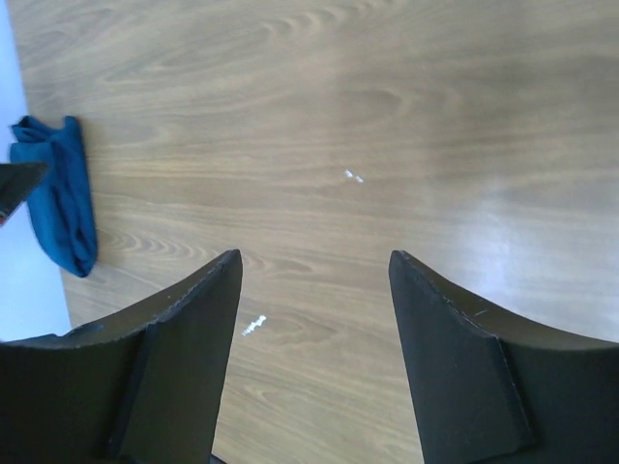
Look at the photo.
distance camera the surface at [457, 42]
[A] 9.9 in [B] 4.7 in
A
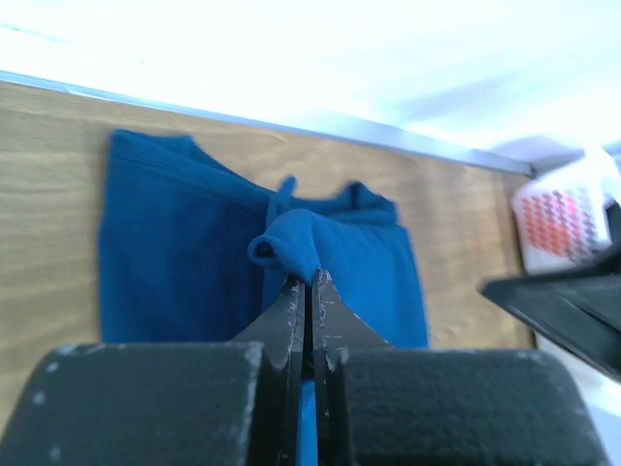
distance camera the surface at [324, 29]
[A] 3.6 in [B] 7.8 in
B
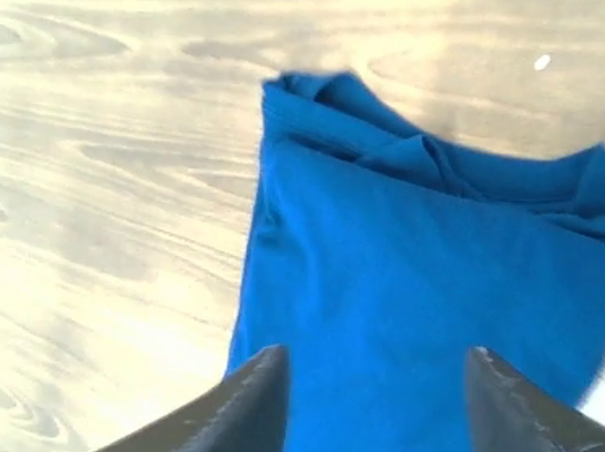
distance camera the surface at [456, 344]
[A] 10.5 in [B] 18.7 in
A
